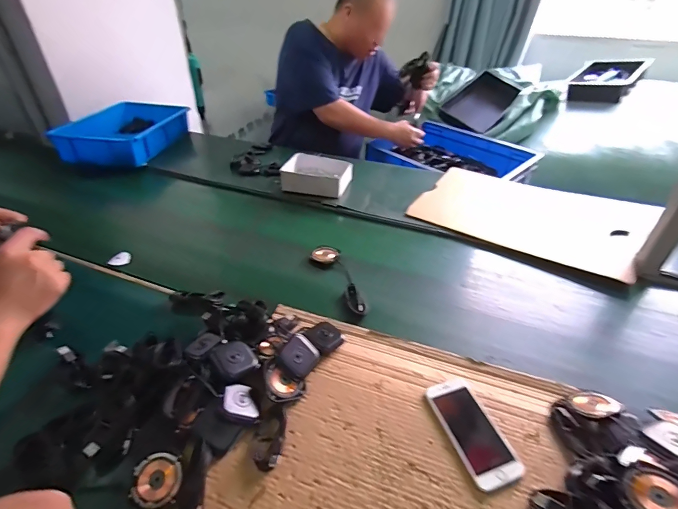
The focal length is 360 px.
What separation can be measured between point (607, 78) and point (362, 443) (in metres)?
2.317

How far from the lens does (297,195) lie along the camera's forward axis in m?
0.977

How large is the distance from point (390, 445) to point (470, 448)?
10.2 centimetres

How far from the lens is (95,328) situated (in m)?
0.616

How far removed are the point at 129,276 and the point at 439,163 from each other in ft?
3.756

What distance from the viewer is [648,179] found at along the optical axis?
142.7cm

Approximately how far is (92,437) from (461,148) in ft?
4.889

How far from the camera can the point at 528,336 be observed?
64.1 centimetres

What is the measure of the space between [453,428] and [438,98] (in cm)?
180.5

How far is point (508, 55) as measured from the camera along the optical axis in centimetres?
218.1

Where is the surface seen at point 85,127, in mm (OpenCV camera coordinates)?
(-826, -413, 1159)

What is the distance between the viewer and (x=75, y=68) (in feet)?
3.727

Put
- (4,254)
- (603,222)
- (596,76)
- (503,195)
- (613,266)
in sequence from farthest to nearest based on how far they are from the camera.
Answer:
1. (596,76)
2. (503,195)
3. (603,222)
4. (613,266)
5. (4,254)

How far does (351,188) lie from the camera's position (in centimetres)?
102.3

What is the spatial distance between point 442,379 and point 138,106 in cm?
138.8

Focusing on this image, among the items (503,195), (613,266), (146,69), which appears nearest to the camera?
(613,266)

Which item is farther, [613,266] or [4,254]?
[613,266]

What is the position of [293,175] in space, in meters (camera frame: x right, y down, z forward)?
(-0.124, -0.214, 0.970)

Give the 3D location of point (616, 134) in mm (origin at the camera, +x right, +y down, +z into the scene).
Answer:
(1324, -576, 1715)

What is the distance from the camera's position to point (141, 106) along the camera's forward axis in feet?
4.358

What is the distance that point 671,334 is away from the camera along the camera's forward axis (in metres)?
0.656

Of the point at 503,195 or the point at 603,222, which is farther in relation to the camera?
the point at 503,195

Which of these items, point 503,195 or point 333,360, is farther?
point 503,195
